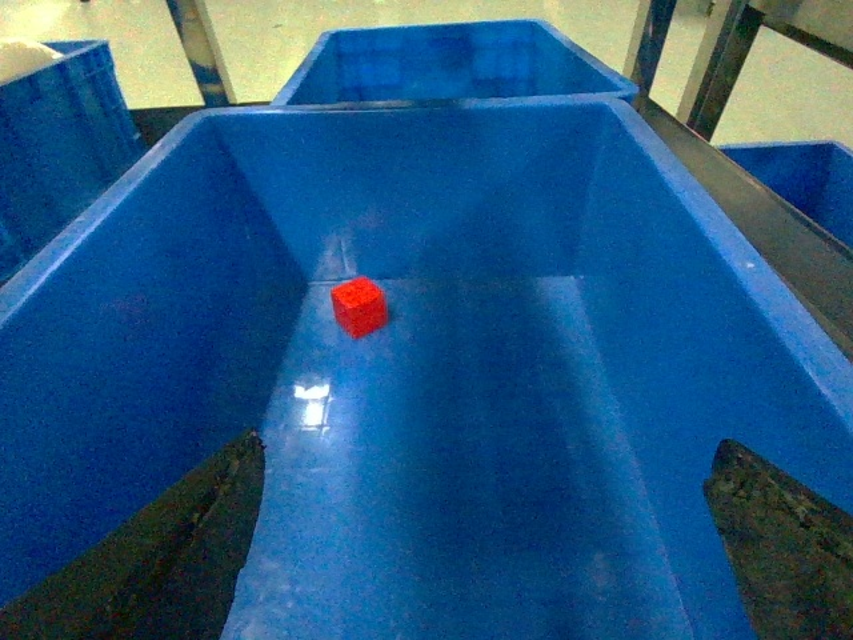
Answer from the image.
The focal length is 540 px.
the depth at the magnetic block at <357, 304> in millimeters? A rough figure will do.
453 mm
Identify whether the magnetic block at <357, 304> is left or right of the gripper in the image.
left
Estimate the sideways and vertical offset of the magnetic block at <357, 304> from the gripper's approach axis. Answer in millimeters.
left: 82 mm, down: 136 mm
